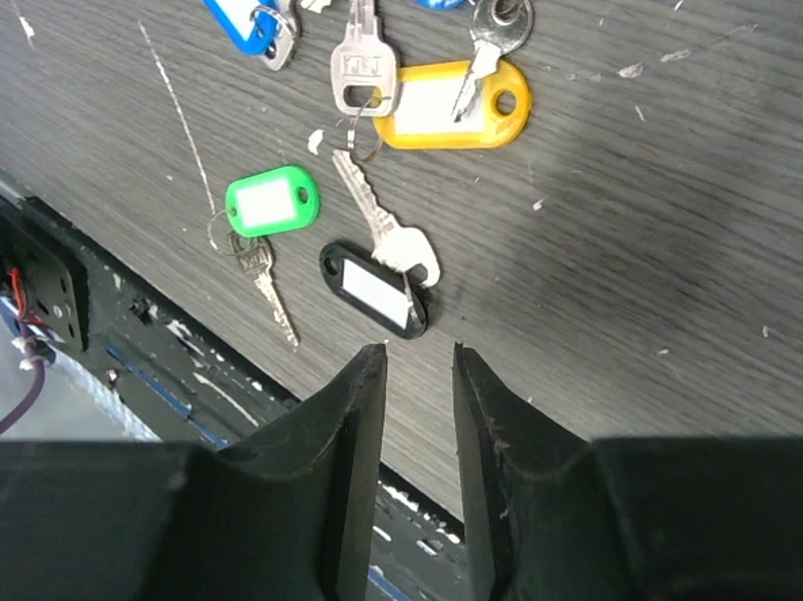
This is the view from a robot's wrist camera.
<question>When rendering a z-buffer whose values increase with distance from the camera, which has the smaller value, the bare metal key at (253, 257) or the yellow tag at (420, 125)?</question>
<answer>the yellow tag</answer>
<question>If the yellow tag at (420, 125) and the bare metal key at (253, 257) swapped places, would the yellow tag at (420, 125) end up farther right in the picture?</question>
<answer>no</answer>
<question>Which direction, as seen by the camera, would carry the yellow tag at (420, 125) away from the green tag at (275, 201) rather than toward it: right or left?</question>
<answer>right</answer>
